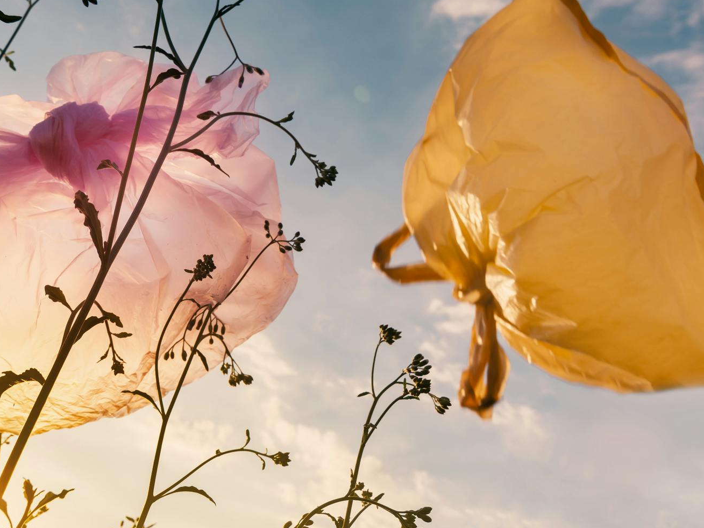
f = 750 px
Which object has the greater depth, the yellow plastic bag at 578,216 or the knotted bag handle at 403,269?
I'd go with the knotted bag handle.

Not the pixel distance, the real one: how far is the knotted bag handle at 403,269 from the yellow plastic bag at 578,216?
My estimate is 159 millimeters.

